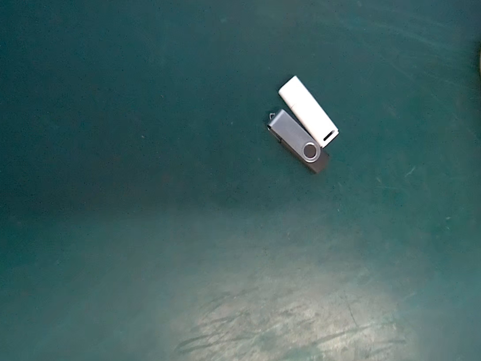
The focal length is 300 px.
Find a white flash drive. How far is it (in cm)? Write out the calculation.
Pixel: (305, 108)
Endpoints: (286, 83), (331, 140)
Size in pixels = √((331 - 286)² + (140 - 83)²) = 73 px
Physical size ≈ 5.7 cm
Distance = focal length · physical size / size in pixels = 300 · 5.7 / 73 = 23.4 cm
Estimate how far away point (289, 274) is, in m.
0.242
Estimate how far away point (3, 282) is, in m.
0.213
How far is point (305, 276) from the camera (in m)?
0.244
